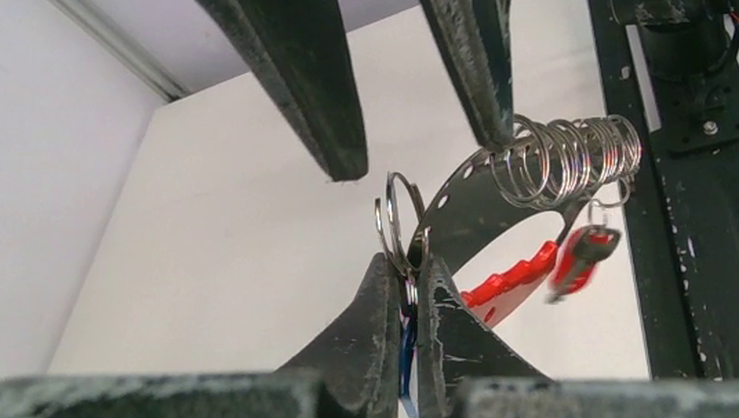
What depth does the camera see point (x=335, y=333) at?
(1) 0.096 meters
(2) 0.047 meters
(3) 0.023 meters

1

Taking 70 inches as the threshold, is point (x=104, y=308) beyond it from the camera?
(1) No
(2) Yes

1

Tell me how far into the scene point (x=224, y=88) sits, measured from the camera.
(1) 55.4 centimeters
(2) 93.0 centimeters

2

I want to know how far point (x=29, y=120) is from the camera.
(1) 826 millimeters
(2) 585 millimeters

1

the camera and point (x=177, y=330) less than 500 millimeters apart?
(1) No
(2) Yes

1

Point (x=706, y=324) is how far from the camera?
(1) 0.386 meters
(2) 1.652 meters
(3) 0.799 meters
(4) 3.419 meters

1

